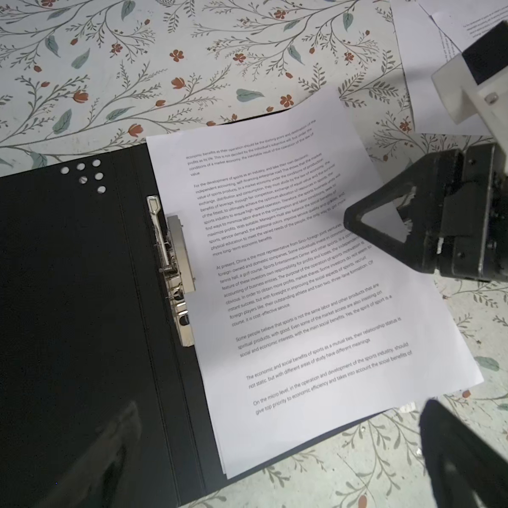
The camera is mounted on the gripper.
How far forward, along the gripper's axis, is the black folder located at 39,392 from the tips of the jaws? 3.9 inches.
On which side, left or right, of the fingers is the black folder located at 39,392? Left.
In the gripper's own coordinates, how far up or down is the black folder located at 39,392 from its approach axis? Down by 4.2 inches.
